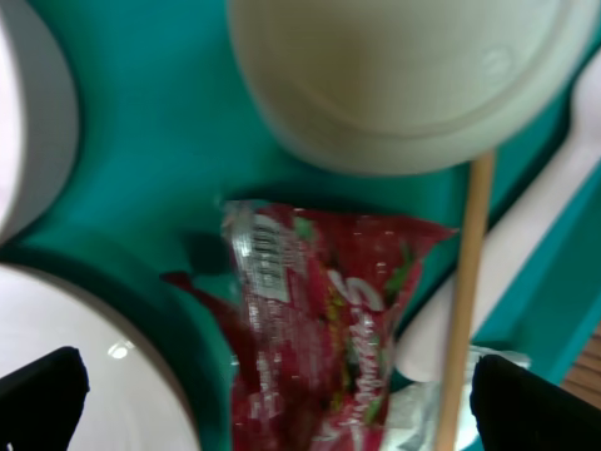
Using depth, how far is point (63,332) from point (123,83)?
10.7 cm.

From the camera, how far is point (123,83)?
14.5 cm.

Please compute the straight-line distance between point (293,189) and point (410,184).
4.2 cm.

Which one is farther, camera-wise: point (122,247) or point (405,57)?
Point (122,247).

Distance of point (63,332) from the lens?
16.8 cm.

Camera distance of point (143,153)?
15.1 cm.

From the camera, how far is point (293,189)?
15.1 cm.

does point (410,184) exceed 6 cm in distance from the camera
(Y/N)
Y.

